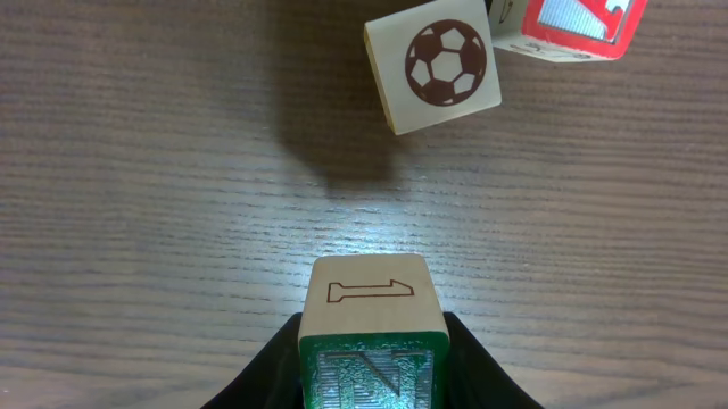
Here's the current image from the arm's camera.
Estimate the distance from the camera to the red-bordered cube at x=576, y=26.
The camera is separated from the red-bordered cube at x=576, y=26 by 9.4 centimetres.

Give me the depth of the soccer-ball cube at x=432, y=69.
The camera is separated from the soccer-ball cube at x=432, y=69 by 9.6 centimetres.

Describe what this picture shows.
A black gripper holds a block with a green-framed letter on one side, above a brown surface where two more printed blocks lie near the top edge.

camera distance: pixel x=524, y=25 less than pixel x=57, y=201? Return a boolean.
True

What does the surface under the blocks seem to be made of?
Wood, or a wood-look material.

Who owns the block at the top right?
Can't tell from the photo.

